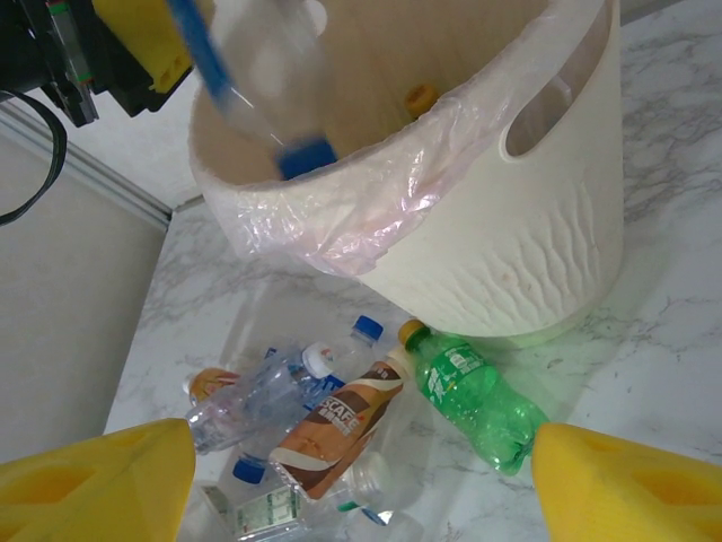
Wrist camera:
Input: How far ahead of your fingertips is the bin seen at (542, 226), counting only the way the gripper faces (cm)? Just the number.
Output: 17.4
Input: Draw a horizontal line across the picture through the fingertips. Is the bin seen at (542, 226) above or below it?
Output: above
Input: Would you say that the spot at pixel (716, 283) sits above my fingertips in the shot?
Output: yes
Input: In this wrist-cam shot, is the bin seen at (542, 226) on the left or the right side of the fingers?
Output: right
